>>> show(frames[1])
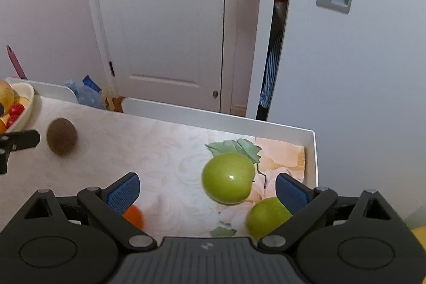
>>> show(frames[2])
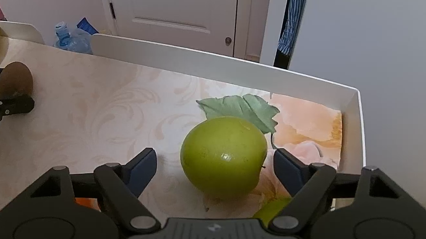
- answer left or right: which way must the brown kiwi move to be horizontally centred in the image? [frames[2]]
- right
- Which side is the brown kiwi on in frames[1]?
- left
